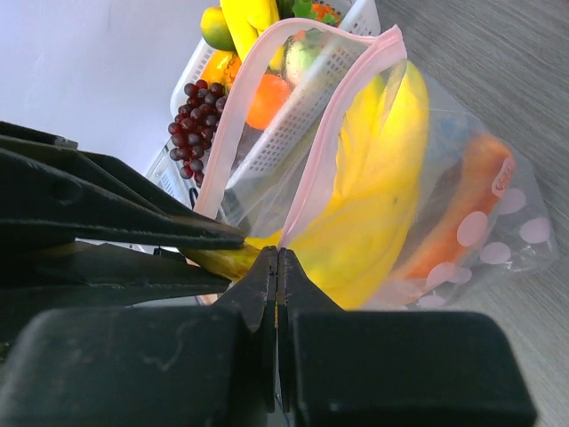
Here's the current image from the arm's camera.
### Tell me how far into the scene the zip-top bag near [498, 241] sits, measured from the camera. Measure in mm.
331 millimetres

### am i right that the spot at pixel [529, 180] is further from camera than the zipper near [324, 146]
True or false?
true

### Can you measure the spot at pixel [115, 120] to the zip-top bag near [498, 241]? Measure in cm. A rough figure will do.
71 centimetres

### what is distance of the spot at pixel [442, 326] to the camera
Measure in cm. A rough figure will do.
3 centimetres

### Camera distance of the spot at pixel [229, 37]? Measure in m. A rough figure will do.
0.50 metres

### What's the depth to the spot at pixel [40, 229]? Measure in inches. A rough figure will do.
4 inches

